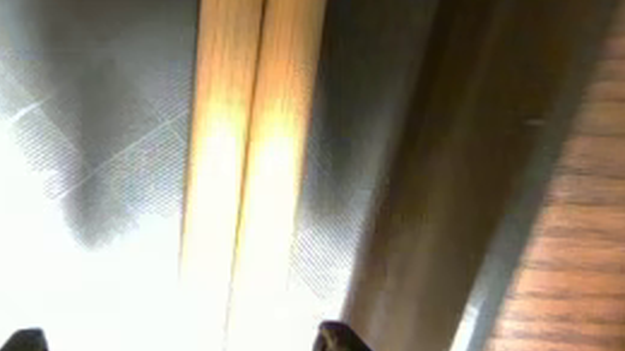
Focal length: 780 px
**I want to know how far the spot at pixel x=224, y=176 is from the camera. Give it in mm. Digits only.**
95

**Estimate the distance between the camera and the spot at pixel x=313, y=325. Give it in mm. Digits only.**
116

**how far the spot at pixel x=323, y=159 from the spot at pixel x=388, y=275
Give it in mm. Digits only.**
20

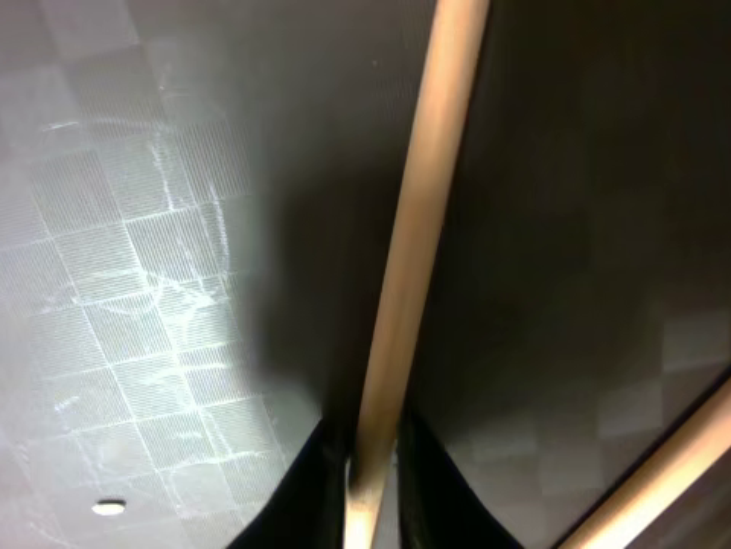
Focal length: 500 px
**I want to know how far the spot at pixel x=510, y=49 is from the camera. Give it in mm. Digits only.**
73

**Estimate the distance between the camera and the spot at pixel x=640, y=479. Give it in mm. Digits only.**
100

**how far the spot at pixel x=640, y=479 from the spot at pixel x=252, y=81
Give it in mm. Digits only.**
105

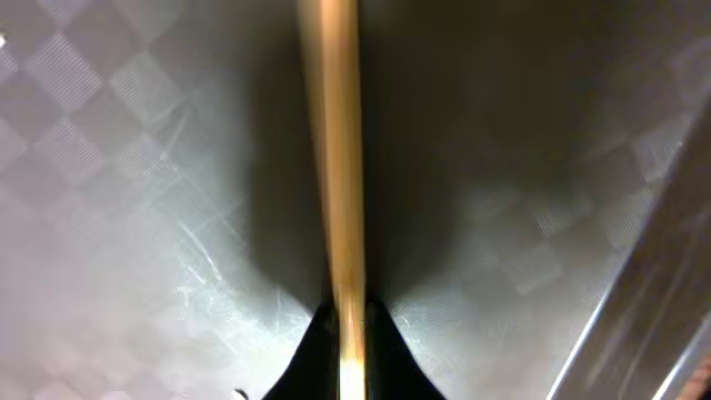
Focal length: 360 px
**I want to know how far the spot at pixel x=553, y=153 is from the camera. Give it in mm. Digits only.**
80

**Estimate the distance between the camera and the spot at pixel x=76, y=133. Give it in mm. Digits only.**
80

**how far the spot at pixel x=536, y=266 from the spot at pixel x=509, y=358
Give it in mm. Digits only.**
29

